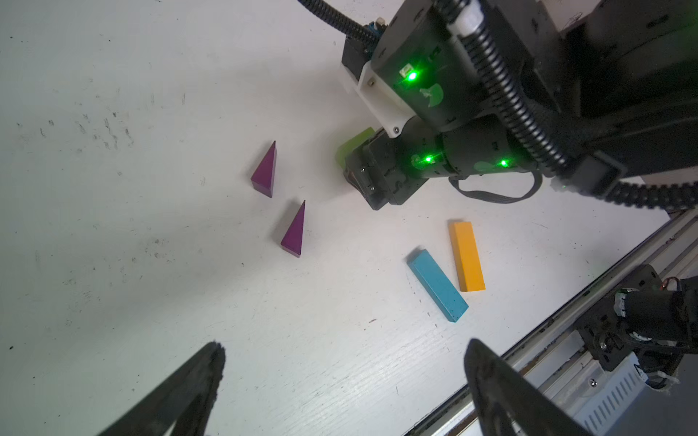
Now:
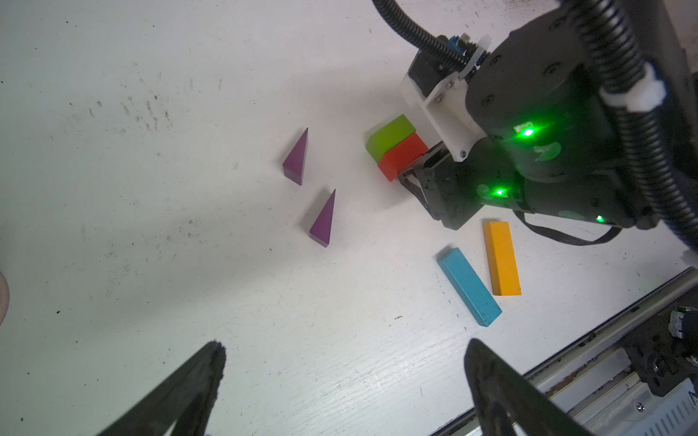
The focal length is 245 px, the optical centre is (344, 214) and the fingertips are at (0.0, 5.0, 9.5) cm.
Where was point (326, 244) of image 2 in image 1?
[298, 255]
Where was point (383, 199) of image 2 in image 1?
[353, 206]
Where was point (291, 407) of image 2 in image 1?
[269, 420]
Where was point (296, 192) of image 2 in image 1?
[266, 205]
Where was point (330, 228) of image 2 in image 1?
[301, 238]
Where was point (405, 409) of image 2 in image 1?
[382, 409]
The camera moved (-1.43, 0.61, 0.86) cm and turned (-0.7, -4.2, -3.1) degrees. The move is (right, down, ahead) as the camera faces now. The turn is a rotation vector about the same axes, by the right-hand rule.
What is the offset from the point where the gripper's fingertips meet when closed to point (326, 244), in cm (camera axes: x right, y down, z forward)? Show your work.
Same point in image 1: (298, 255)
Lens distortion: small, but non-square pixels can throw off triangulation
Depth by eye ~ 27.8 cm
Right of the camera ~ -2.1 cm
Down from the camera ~ 3.2 cm
From the fingertips = (right, down, depth) - fingertips = (-2.1, 3.2, 27.8) - (0.0, 5.0, 9.5) = (-2.1, -1.8, 18.3) cm
Would closing now pinch that exact spot? no
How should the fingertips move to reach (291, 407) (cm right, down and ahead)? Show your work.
Same point in image 1: (269, 420)
Lens distortion: small, but non-square pixels can throw off triangulation
Depth by eye ~ 25.6 cm
Right of the camera ~ -5.6 cm
Down from the camera ~ 18.9 cm
From the fingertips = (right, down, depth) - fingertips = (-5.6, 18.9, 25.6) - (0.0, 5.0, 9.5) = (-5.6, 13.9, 16.1) cm
Would closing now pinch that exact spot? no
